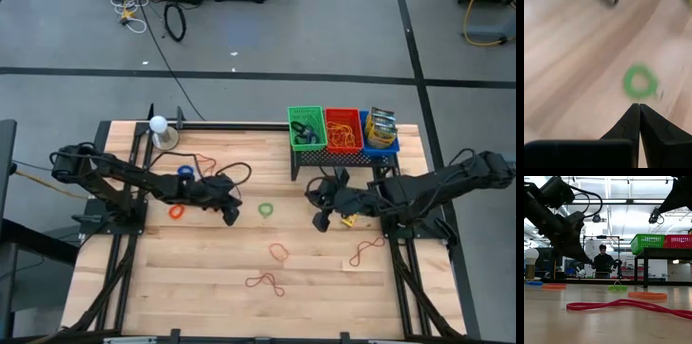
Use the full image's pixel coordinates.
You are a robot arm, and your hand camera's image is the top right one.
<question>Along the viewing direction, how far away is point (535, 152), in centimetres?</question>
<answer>around 3.7 cm</answer>
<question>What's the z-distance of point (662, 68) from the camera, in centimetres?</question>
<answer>around 23.6 cm</answer>
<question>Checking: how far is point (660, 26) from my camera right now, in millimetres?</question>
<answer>around 279 mm</answer>
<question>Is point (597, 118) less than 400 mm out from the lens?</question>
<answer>yes</answer>
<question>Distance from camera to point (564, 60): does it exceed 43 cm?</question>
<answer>no</answer>
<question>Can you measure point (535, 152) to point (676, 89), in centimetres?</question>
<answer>around 22.5 cm</answer>
